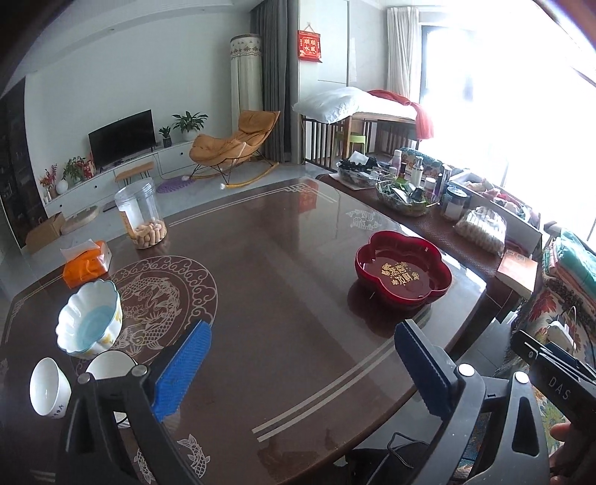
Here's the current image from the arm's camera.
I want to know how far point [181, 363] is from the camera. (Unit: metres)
approx. 0.077 metres

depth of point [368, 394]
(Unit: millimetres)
approx. 251 millimetres

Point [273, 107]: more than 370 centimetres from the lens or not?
no

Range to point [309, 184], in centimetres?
approx. 78.1 centimetres

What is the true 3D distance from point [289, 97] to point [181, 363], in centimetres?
approx. 272.2 centimetres

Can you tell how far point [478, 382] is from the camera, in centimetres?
approx. 5.5 centimetres

